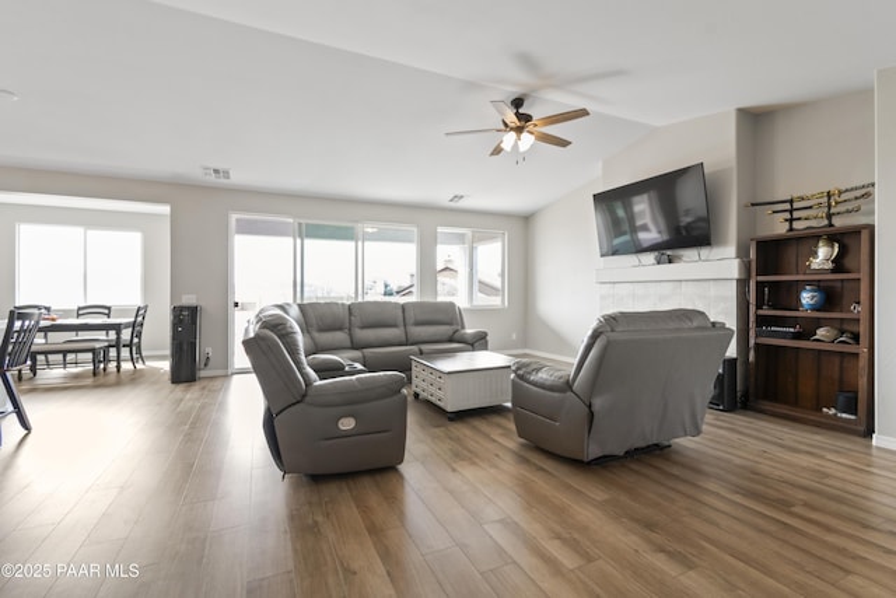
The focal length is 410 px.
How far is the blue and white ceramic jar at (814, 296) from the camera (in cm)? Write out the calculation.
Edge pixels: (798, 298), (826, 298)
Physical size ≈ 25.6 cm
Apparent size = 826 - 798 = 28 px
Depth = focal length × physical size / apparent size = 410 × 25.6 / 28 = 374.9 cm
